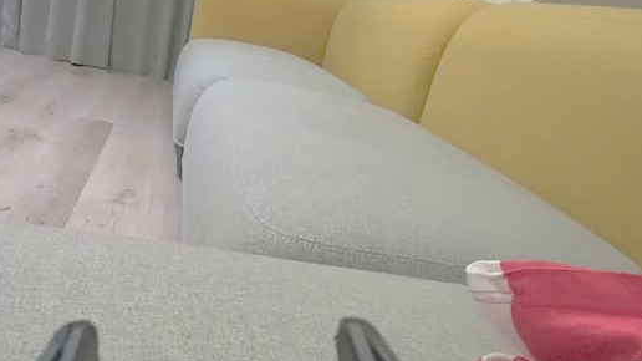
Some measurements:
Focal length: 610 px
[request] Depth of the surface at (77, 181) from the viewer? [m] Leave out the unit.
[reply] 1.61
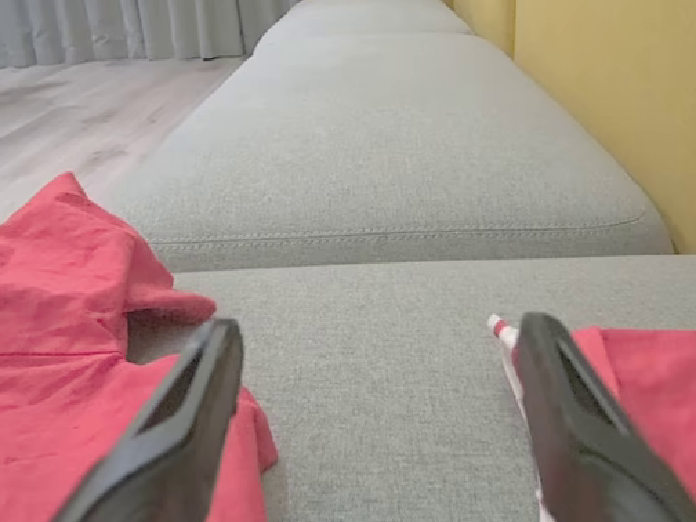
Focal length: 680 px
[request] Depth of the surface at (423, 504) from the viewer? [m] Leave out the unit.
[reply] 0.24
